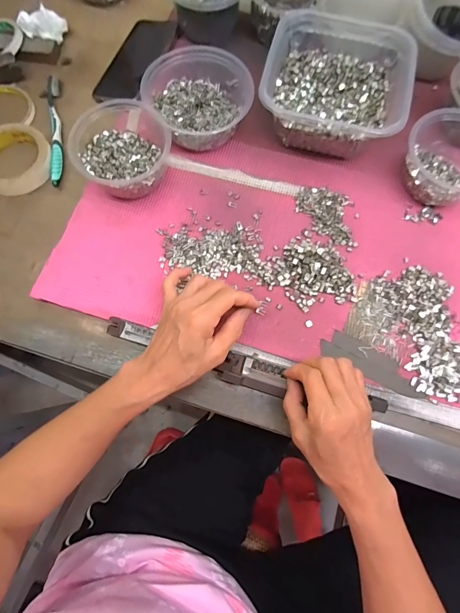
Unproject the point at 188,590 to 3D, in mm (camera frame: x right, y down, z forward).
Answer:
(-41, 286, 343)

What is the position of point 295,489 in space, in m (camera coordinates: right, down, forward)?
(0.179, 0.500, 0.930)

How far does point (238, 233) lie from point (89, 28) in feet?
1.392

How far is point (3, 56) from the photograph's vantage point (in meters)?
0.477

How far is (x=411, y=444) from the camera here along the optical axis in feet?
1.191

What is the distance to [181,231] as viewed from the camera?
1.390ft

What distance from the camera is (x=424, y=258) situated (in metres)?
0.418

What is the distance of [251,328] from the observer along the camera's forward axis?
0.394m

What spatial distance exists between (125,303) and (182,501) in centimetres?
34.2

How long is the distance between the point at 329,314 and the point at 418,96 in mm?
369

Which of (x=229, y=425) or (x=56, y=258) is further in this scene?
(x=229, y=425)

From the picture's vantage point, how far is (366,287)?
1.334ft

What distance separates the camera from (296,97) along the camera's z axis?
0.445 metres

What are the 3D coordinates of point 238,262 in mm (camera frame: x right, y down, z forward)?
(10, -54, 413)

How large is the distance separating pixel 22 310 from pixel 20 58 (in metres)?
0.380

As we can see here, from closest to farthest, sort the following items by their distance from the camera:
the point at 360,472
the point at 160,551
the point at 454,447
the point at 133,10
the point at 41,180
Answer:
the point at 360,472 → the point at 454,447 → the point at 160,551 → the point at 41,180 → the point at 133,10

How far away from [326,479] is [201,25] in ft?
2.002

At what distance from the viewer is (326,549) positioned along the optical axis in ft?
1.634

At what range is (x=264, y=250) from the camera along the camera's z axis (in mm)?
419

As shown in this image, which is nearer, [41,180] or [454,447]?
[454,447]

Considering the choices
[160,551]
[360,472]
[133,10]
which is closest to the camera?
[360,472]

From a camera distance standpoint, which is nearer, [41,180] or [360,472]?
[360,472]

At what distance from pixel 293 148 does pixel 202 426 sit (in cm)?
46.0
